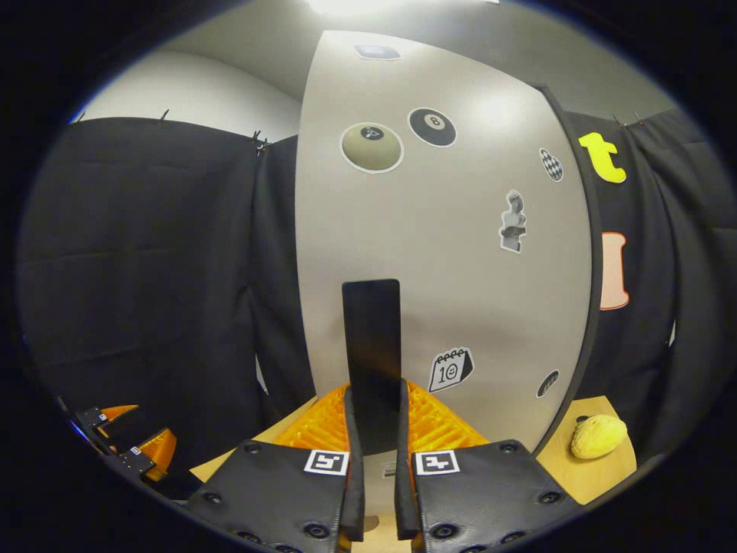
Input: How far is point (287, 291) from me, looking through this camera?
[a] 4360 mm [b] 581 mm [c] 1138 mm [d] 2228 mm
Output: b
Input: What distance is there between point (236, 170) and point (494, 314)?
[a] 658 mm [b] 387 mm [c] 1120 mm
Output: a
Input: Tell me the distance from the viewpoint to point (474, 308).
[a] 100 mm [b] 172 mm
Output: b
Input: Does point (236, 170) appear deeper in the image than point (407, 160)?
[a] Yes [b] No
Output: a
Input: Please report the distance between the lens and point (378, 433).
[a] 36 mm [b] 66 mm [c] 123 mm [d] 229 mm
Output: c
